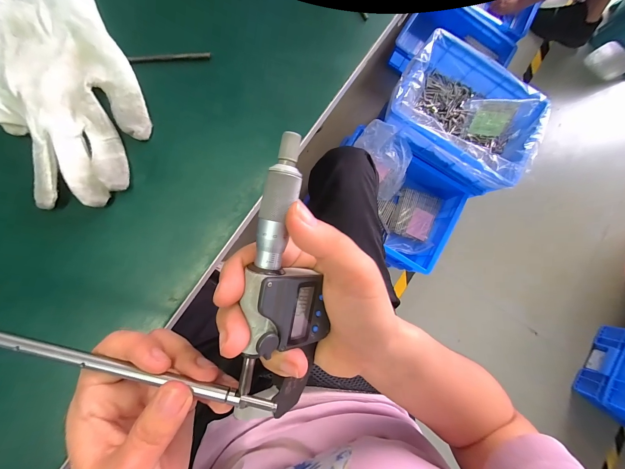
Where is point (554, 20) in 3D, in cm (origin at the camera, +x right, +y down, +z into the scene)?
(86.8, -77.0, 95.4)

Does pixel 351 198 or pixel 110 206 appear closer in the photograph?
pixel 110 206

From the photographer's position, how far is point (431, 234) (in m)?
0.840

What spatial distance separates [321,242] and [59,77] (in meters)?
0.247

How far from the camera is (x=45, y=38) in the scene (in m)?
0.204

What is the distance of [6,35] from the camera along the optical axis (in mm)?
199

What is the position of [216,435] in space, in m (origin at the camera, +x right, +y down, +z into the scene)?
(-0.106, 0.221, 0.292)

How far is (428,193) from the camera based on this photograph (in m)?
0.872

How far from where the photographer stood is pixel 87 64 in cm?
21.2

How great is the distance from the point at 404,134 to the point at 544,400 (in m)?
1.176

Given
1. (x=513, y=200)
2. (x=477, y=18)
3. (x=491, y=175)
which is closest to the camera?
(x=491, y=175)

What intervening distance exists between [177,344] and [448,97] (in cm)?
92.1

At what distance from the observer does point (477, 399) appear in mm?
219

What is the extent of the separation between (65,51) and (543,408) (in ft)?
5.284

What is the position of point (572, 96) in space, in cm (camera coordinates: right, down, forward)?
(109.2, -58.1, 111.6)

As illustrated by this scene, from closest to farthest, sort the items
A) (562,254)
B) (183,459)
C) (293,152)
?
(293,152) → (183,459) → (562,254)

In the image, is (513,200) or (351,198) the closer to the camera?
(351,198)

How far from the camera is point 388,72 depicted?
1.015 m

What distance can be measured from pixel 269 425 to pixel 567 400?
50.55 inches

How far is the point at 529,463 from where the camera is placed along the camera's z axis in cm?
17.8

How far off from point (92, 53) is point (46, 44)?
0.031 meters

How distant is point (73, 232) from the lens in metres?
0.209

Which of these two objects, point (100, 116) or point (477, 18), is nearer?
point (100, 116)
